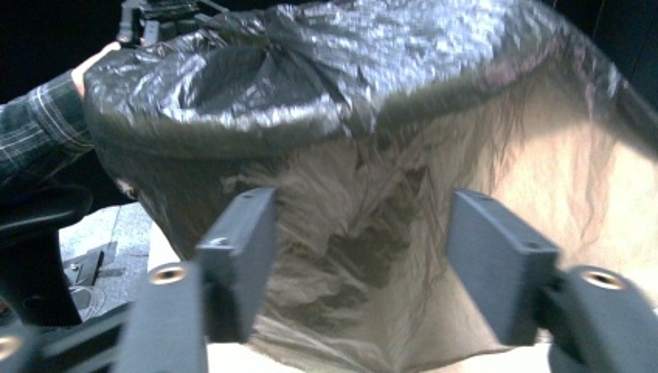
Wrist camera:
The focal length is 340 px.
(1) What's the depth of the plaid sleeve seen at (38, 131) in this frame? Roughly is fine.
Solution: 38 cm
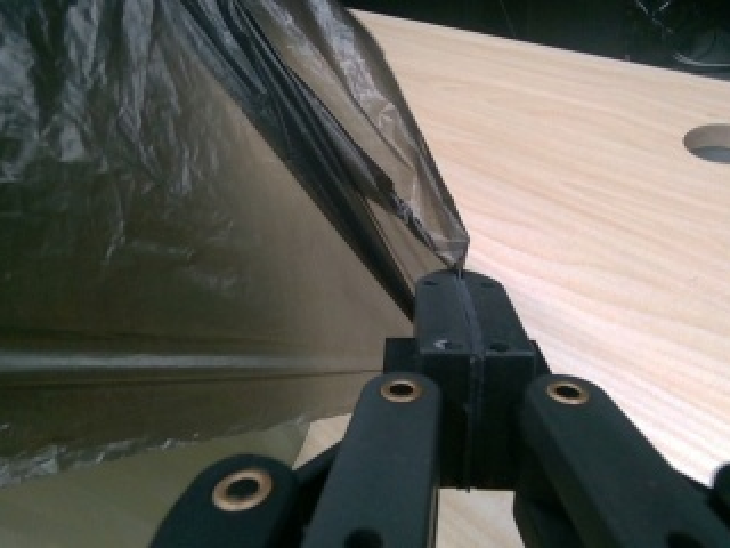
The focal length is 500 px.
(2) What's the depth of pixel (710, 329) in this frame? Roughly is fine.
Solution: 22 cm
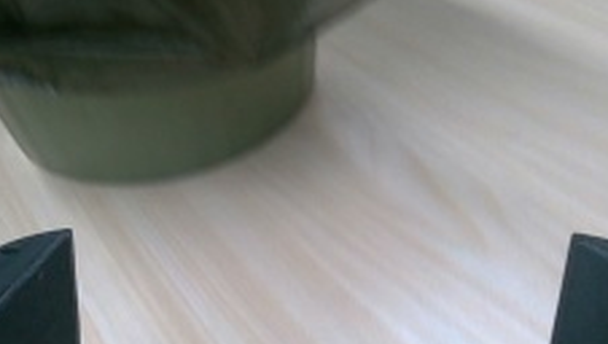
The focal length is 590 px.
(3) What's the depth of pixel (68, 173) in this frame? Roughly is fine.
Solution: 26 cm
